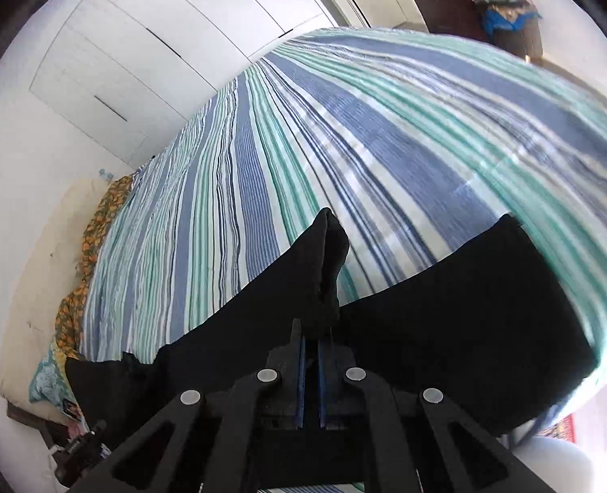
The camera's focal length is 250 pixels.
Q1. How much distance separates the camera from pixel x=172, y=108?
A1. 1775 mm.

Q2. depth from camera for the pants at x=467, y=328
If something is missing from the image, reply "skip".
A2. 134 mm.

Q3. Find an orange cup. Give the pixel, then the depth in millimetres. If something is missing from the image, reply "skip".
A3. skip

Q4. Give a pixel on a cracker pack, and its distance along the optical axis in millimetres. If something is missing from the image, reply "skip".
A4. skip

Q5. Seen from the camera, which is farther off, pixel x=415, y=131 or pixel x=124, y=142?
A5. Pixel x=124, y=142.

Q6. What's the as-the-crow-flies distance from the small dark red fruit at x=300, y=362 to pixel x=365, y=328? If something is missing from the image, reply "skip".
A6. skip

